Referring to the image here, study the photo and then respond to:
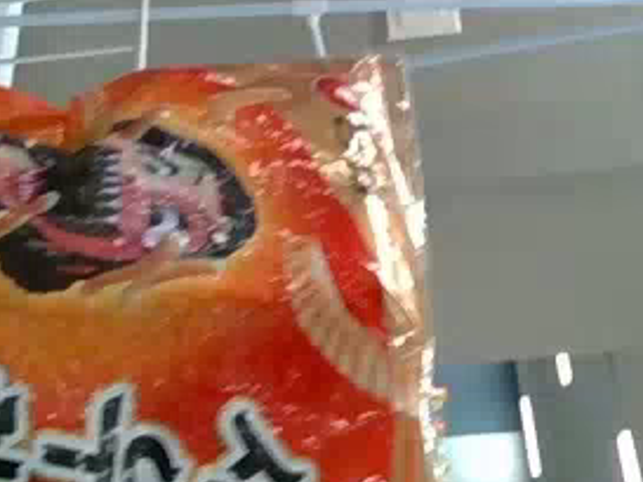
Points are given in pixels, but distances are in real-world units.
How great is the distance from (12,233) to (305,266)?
63mm

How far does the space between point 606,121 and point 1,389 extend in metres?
1.314

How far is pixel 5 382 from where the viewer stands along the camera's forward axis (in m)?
0.182

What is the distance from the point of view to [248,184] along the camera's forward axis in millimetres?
209

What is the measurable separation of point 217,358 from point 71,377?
30 millimetres

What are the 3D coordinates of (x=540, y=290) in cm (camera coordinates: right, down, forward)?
(37.8, 8.3, 166.3)

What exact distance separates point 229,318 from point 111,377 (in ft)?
0.089

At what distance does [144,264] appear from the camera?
0.638 feet

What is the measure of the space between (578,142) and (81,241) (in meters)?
1.267

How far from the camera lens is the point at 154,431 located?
0.187m

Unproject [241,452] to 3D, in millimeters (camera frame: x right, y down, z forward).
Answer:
(-16, 42, 190)

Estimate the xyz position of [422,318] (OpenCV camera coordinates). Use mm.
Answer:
(23, 18, 218)

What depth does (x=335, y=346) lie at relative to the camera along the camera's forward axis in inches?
7.92

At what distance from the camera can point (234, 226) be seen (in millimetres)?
203

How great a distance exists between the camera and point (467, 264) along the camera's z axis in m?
1.563

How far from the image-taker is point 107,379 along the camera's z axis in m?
0.187

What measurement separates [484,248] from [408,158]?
1.296 metres

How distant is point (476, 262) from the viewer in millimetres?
1557
